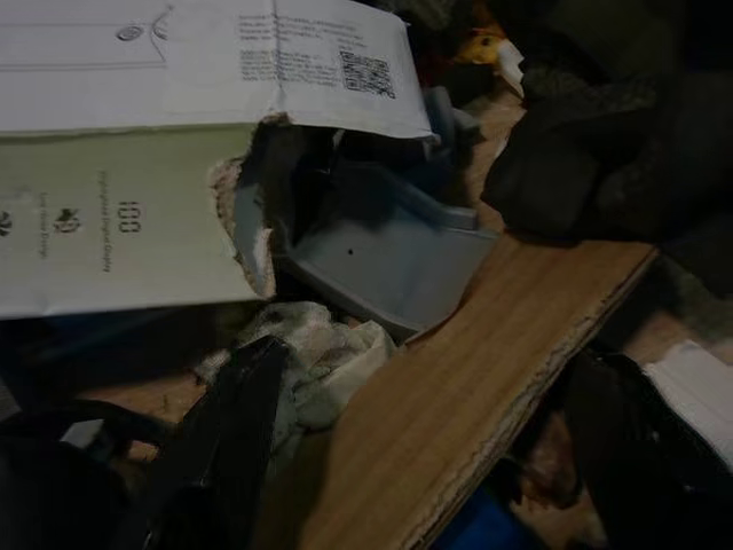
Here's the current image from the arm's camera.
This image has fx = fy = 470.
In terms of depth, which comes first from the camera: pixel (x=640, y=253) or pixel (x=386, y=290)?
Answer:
pixel (x=640, y=253)
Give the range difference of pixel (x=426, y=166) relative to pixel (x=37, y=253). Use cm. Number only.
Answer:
5.2
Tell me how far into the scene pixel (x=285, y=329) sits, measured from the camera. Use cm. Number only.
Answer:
12.5
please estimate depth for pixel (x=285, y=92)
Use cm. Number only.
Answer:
12.1
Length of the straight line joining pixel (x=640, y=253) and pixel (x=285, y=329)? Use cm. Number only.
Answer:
8.5
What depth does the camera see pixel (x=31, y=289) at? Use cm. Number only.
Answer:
11.0
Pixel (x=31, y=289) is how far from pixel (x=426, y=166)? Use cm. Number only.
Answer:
12.1
